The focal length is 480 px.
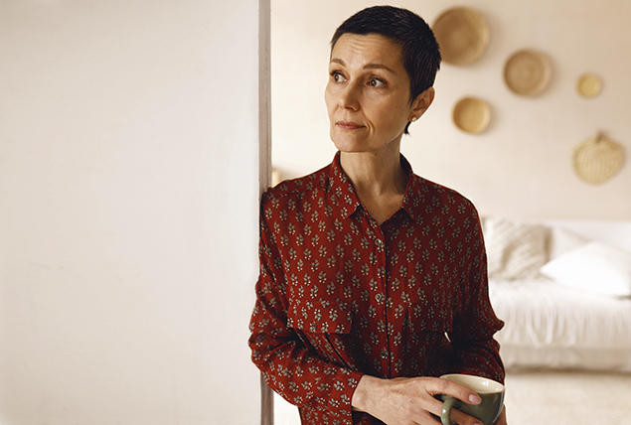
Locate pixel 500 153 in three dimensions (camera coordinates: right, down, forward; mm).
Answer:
(1477, -473, 3822)

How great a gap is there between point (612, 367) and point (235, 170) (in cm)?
298

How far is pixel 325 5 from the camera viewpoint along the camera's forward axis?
3812mm

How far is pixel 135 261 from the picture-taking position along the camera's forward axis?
811mm

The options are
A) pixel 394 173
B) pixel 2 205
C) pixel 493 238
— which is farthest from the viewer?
pixel 493 238

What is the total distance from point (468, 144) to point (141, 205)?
11.3 feet

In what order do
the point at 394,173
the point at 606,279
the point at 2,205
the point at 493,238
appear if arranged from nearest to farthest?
the point at 2,205 → the point at 394,173 → the point at 606,279 → the point at 493,238

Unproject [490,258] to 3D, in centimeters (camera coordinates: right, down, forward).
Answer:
(123, 32, 336)

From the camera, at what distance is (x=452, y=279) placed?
0.94m

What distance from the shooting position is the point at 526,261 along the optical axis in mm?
3357

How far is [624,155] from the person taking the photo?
12.4ft

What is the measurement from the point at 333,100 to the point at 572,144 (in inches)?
140

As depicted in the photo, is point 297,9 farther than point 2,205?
Yes

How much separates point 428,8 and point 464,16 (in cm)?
28

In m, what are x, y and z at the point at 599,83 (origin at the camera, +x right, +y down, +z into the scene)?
(2.21, -1.00, 3.72)

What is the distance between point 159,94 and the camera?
80cm

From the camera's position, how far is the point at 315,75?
3854 mm

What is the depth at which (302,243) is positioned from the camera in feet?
2.86

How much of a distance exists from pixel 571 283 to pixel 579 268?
0.36ft

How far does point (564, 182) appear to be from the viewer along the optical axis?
12.5ft

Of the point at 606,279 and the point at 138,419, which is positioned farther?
the point at 606,279

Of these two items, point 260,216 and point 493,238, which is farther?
point 493,238

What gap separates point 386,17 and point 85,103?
0.53 metres
